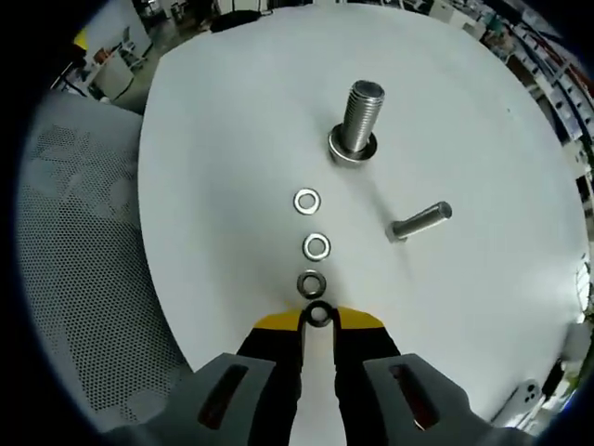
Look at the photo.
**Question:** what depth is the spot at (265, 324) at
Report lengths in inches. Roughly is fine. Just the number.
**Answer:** 3

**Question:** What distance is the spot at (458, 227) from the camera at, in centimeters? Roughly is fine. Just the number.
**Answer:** 14

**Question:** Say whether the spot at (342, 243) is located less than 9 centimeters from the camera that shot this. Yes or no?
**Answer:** no

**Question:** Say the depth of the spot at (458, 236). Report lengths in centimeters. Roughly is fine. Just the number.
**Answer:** 13

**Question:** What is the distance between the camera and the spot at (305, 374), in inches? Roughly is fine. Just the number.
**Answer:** 4

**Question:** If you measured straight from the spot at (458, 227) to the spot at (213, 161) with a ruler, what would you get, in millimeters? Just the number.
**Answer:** 220

